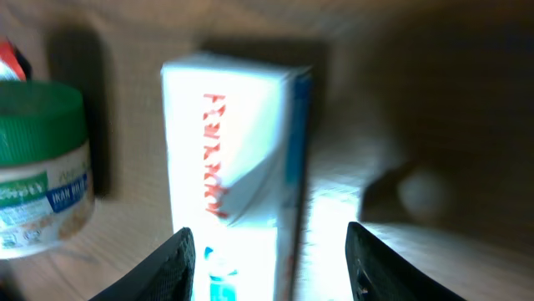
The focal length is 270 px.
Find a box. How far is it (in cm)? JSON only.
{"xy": [236, 99], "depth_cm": 8.4}
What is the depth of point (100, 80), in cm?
15.1
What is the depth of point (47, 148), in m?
0.13
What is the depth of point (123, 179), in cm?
17.0
